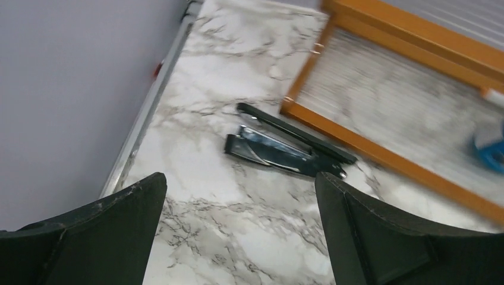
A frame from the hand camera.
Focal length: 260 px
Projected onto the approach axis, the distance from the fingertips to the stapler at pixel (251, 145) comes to 11.4 cm.
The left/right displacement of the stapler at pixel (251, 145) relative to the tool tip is 0.4 cm right.
